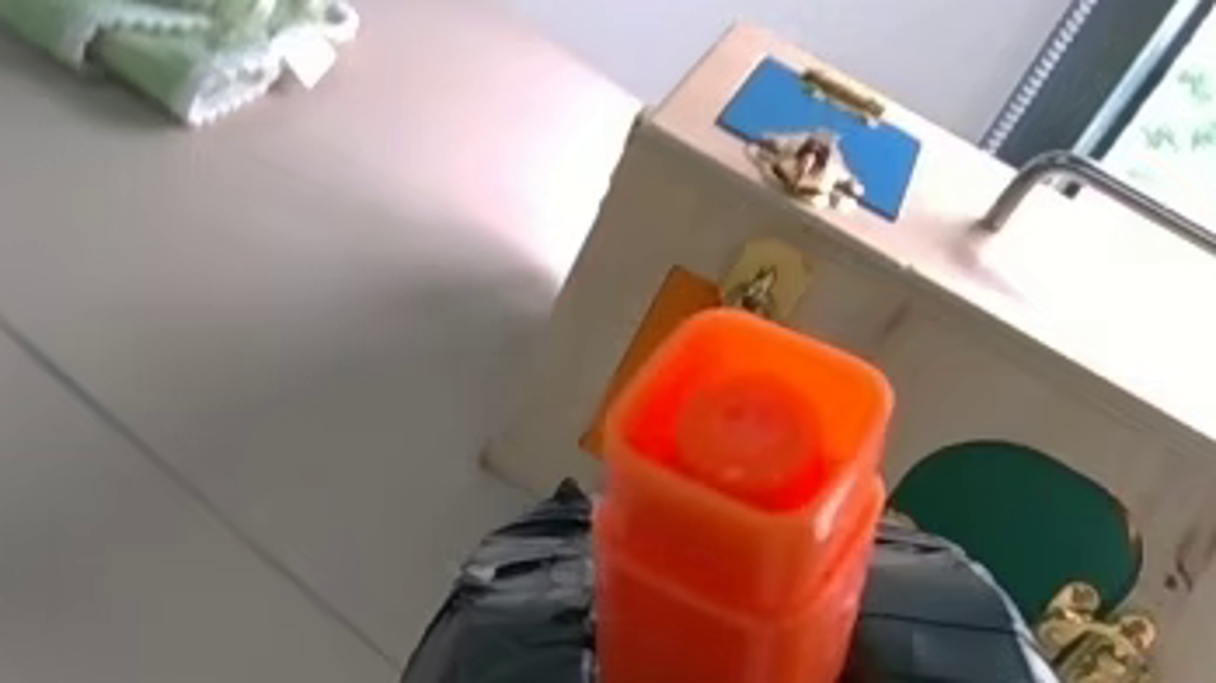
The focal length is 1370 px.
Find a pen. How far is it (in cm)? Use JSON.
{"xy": [733, 541], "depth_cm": 6.1}
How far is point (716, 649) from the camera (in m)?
0.064
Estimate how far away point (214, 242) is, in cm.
44.8
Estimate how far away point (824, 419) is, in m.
0.061
